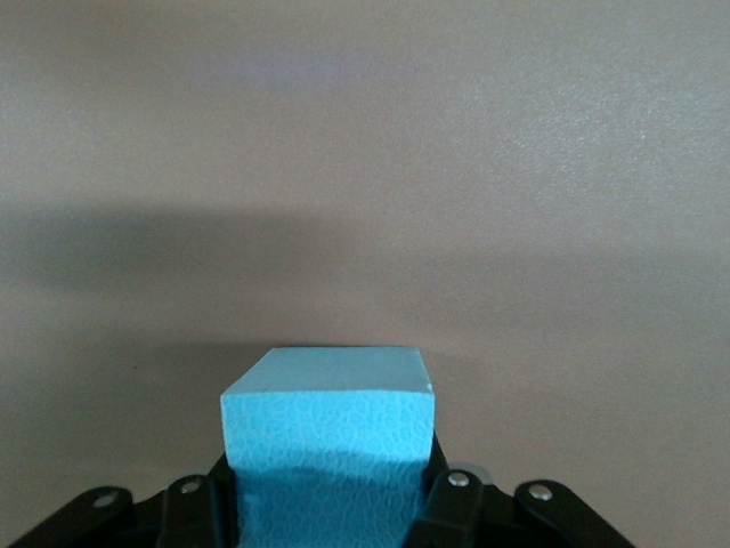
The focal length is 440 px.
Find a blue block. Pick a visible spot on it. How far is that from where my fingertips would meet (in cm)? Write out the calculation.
Where the fingertips would meet: at (338, 436), depth ~ 16.4 cm
Blue block: at (327, 427), depth ~ 11.9 cm
Ahead = object depth - fingertip depth = 11.9 - 16.4 = -4.5 cm
Right of the fingertips ~ 0.0 cm
Down from the fingertips ~ -1.9 cm
Distance = sqrt(ahead**2 + right**2 + down**2) = sqrt((-4.5)**2 + 0.0**2 + (-1.9)**2) = 4.9 cm
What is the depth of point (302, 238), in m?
0.170
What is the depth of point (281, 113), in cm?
16.2
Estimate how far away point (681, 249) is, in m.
0.168
